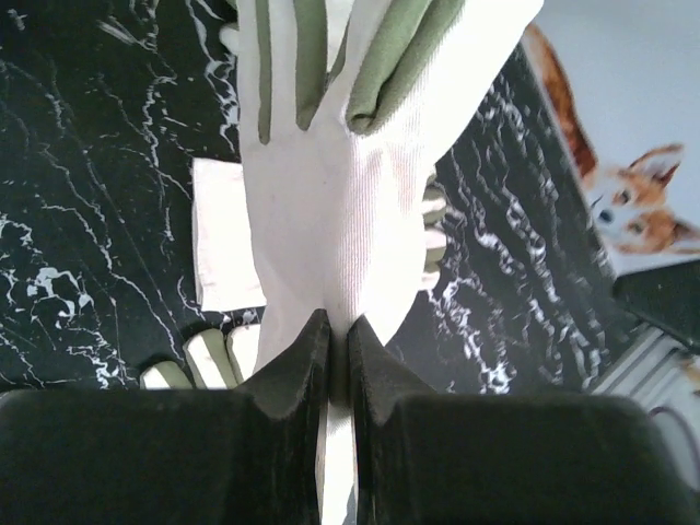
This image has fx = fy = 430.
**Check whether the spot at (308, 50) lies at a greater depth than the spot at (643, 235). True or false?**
false

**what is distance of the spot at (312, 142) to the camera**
About 12.8 cm from the camera.

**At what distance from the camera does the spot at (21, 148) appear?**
Maybe 31.2 cm.

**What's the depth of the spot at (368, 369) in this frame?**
The camera is 9.1 cm from the spot at (368, 369).

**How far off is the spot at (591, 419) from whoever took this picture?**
It's about 3.2 cm away.

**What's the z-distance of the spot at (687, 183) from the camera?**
I'd estimate 51.9 cm.

